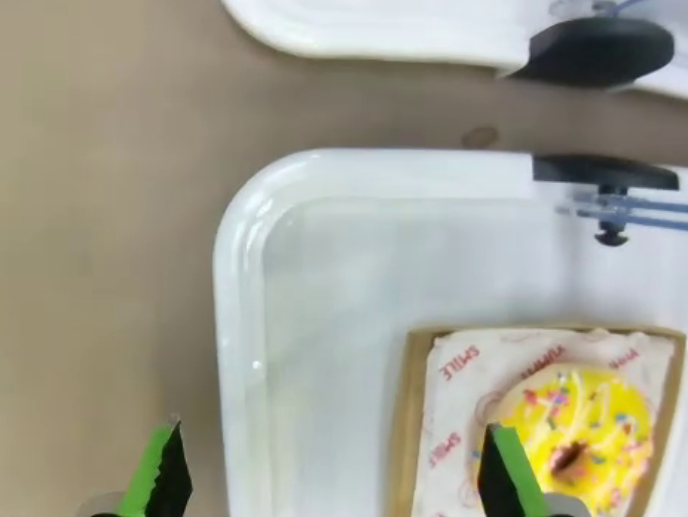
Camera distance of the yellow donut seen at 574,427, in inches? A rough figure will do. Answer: Maybe 8 inches.
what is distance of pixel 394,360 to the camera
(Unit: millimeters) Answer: Its depth is about 233 millimeters.
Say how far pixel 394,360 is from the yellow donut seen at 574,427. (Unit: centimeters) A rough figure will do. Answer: Close to 9 centimeters.
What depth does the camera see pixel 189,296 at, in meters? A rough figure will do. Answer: Looks like 0.23 meters.
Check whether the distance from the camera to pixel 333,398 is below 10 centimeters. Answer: No.
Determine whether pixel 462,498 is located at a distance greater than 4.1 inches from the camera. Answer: Yes.
